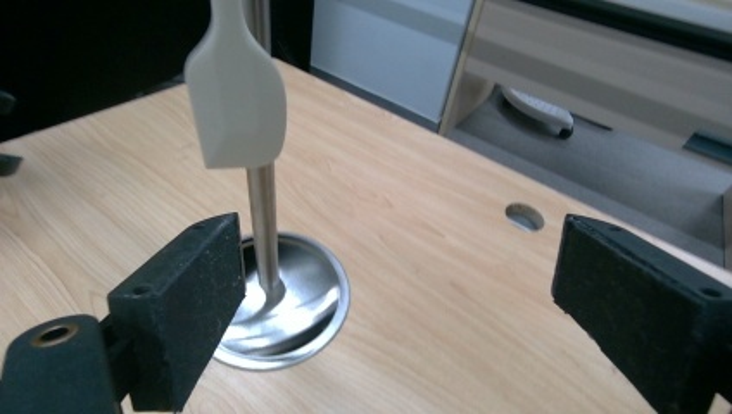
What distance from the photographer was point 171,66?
1.52 m

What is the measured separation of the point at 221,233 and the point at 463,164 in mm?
488

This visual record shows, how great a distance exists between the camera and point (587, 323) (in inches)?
3.33

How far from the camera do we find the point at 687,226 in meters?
1.44

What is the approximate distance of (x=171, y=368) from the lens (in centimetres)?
6.6

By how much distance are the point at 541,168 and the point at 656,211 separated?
46.5 cm

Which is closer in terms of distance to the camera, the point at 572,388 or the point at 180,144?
the point at 572,388

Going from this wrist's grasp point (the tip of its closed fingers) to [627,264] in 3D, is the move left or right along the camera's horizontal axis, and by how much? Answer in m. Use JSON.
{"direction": "right", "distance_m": 0.043}

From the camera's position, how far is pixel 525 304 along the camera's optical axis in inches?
14.79

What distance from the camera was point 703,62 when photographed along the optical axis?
1.06 m

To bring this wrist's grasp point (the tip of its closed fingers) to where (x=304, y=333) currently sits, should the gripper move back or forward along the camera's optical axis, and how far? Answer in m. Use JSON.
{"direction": "forward", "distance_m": 0.210}

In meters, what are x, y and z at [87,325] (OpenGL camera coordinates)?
(-0.044, -0.019, -0.059)

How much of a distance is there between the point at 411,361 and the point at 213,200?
27.6 centimetres

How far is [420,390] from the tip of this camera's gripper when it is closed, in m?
0.24

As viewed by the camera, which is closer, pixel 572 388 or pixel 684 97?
pixel 572 388

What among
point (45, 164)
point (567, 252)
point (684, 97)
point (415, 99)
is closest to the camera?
point (567, 252)

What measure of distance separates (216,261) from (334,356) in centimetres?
25.7

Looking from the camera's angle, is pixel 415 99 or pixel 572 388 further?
pixel 415 99

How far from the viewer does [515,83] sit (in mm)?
1393

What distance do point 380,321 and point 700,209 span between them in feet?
5.92

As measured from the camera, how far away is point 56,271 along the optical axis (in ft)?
1.11

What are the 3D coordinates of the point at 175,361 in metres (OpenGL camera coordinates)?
(-0.034, -0.028, -0.067)

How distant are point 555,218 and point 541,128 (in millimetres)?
1571

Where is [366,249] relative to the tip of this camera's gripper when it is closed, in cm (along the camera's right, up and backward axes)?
(-0.7, -3.9, -29.1)

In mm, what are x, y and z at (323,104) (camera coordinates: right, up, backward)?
(-68, 167, -612)

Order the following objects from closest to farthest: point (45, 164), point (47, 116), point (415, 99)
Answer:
point (45, 164) < point (47, 116) < point (415, 99)

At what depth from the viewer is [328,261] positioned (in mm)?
379
